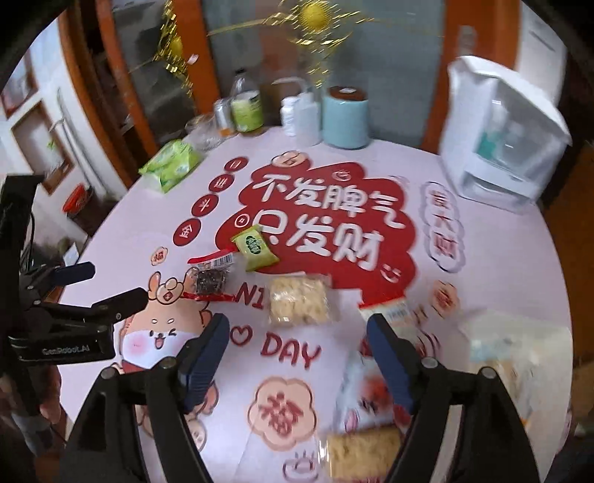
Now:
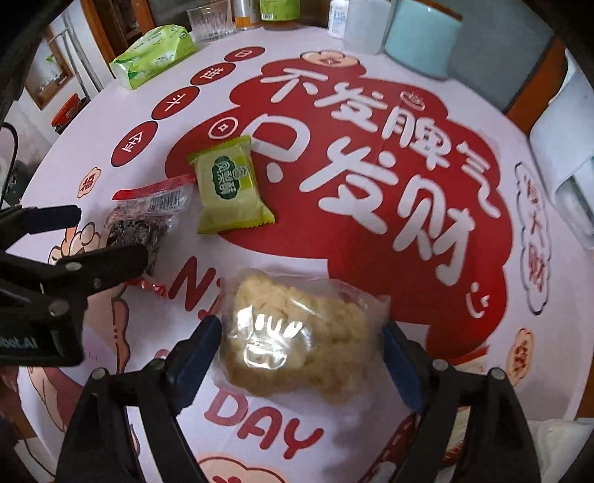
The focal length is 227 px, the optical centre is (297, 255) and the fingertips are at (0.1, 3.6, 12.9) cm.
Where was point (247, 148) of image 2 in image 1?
[258, 230]
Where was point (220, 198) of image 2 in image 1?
[253, 254]
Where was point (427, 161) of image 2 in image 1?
[350, 213]
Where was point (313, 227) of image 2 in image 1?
[296, 259]
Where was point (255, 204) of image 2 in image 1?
[269, 254]
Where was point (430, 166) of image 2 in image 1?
[351, 215]
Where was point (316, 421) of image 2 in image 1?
[315, 341]
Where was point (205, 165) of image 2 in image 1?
[241, 241]
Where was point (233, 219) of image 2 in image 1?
[260, 262]
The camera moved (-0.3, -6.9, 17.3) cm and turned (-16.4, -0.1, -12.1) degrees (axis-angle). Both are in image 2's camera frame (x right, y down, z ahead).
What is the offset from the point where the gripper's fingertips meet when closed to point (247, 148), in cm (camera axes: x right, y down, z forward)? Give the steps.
Match in image 1: (258, 230)
Lens distortion: too large to triangulate
Depth by eye: about 15.1 cm
Right of the camera: about -3.7 cm
Down from the camera: about -7.9 cm
Offset = (right, down, depth) - fingertips = (-3.7, -7.9, 15.1) - (0.1, 3.6, 12.9) = (-3.8, -11.5, 2.2) cm
If I closed now, would that point be between the fingertips? no
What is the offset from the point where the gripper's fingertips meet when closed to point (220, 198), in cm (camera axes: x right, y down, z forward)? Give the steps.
Match in image 1: (253, 254)
Lens distortion: too large to triangulate
Depth by eye: about 13.1 cm
Right of the camera: about -4.7 cm
Down from the camera: about -3.5 cm
Offset = (right, down, depth) - fingertips = (-4.7, -3.5, 13.1) - (0.1, 3.6, 12.9) = (-4.8, -7.1, 0.2) cm
If I closed now, would that point be between the fingertips? no
